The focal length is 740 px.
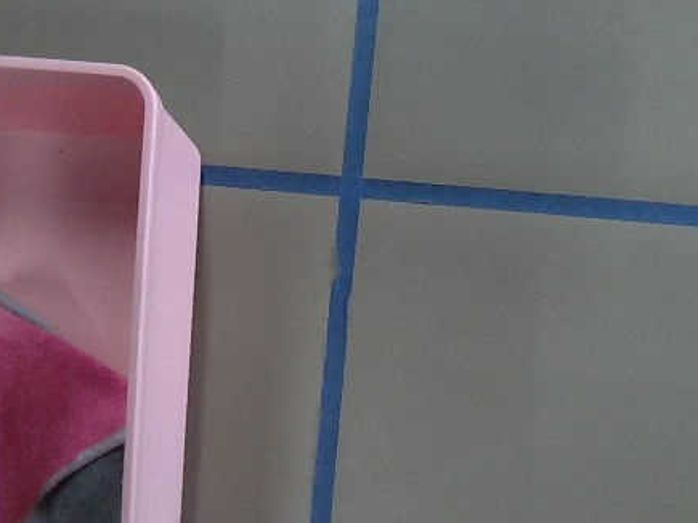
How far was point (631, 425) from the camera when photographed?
35.6cm

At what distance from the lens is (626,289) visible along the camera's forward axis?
0.356 metres

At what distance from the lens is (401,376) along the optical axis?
361 mm

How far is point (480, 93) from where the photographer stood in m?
0.358

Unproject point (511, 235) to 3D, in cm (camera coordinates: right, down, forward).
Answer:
(7.9, -1.3, 35.8)

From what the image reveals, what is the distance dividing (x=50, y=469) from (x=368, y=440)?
0.144 m

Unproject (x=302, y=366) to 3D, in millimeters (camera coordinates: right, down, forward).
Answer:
(-23, 51, 363)

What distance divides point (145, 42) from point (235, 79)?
0.048 metres

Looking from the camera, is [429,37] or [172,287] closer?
[172,287]

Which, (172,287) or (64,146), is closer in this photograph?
(172,287)

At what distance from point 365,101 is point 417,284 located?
0.093 metres

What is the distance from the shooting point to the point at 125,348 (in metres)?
0.365

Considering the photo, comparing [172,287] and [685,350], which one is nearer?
[172,287]

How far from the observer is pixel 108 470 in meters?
0.344

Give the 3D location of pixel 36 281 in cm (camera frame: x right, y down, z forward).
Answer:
(-15.2, 1.0, 36.5)

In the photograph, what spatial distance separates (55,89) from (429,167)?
169 mm

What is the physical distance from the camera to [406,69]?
0.360 m

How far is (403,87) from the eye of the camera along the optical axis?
0.360 meters

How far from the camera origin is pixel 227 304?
364 mm

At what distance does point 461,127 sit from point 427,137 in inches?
0.67

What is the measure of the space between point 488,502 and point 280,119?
0.696ft
